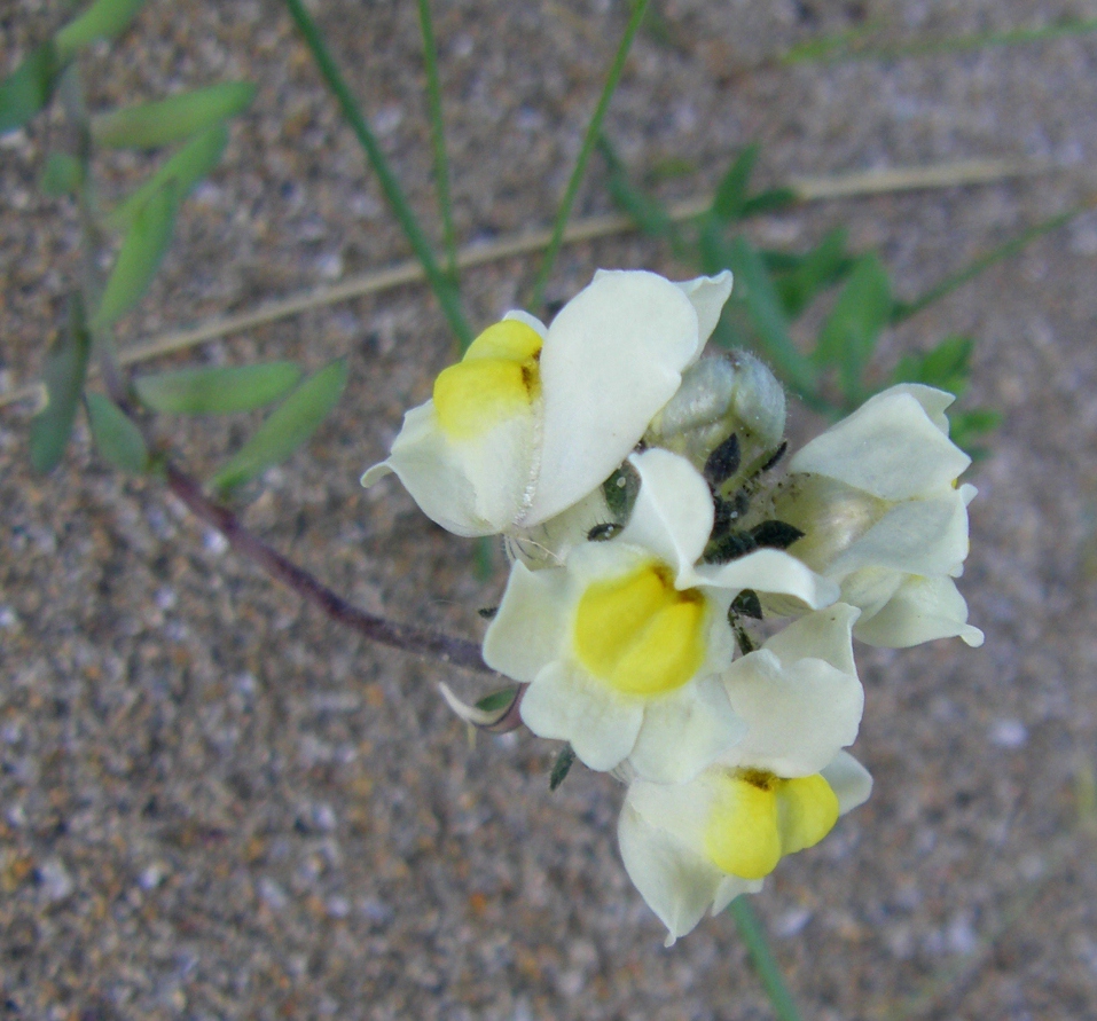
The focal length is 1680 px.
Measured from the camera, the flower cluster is 0.090 m away.
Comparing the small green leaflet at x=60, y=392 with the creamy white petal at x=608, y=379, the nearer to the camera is the creamy white petal.
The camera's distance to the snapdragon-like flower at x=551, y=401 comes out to 0.098 m.
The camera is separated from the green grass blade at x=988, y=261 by 0.151 m.
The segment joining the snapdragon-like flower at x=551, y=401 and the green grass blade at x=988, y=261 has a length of 0.067 m.
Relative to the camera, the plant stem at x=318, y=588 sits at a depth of 0.116 m.
